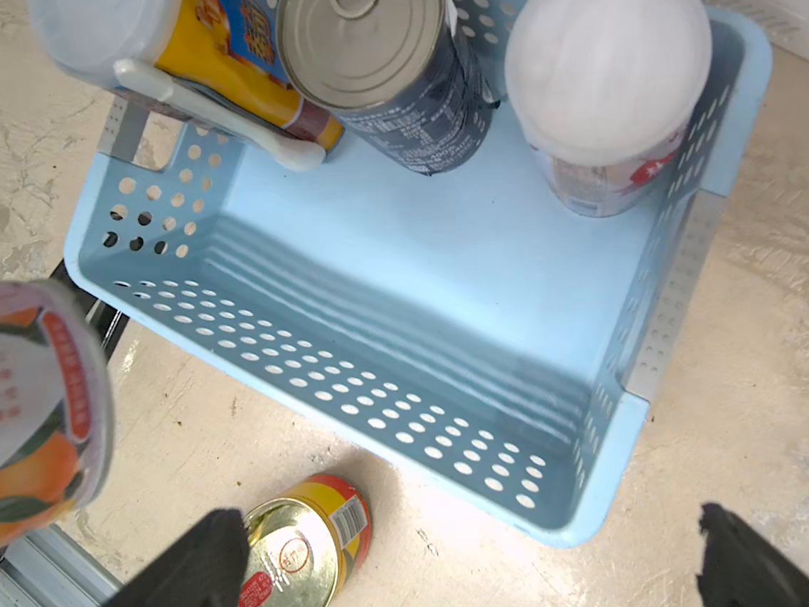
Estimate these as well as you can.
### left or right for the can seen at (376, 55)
left

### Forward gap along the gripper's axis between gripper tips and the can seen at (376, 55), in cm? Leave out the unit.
15.0

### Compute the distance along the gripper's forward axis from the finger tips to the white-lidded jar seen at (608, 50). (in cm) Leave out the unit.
10.9

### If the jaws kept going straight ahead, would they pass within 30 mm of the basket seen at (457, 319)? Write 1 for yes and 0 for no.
0

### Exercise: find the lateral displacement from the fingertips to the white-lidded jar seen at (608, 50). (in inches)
1.7 to the right

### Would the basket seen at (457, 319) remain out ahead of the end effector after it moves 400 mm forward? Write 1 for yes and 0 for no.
0

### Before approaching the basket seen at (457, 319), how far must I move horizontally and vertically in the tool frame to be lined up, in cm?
1.0 to the left, 6.9 down

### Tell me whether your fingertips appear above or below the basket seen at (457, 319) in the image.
below

